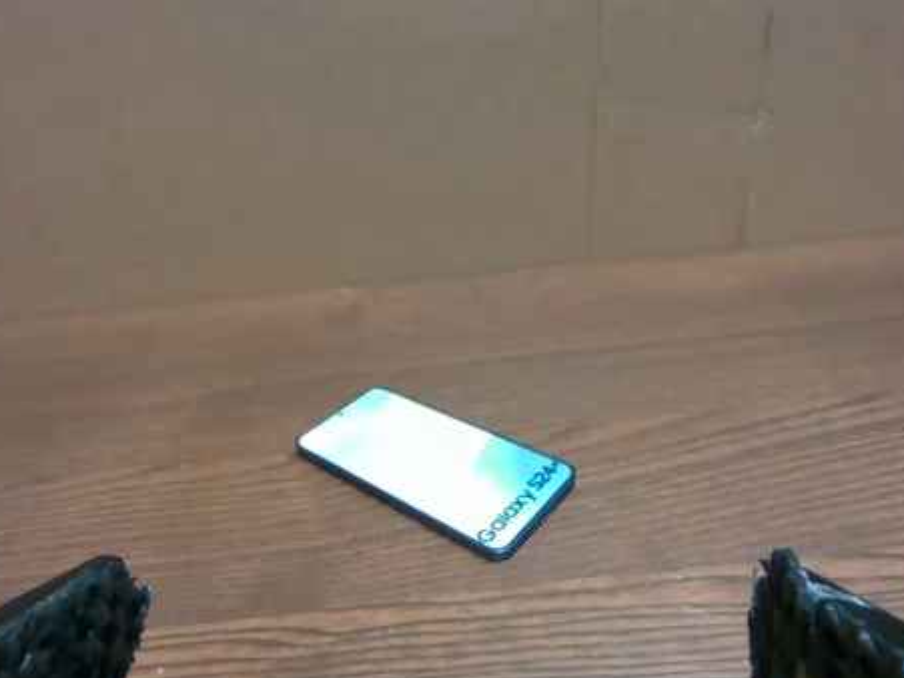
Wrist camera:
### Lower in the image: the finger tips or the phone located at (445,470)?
the finger tips

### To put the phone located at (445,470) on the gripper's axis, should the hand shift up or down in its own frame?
down

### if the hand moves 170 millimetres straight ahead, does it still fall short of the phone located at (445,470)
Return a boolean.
true

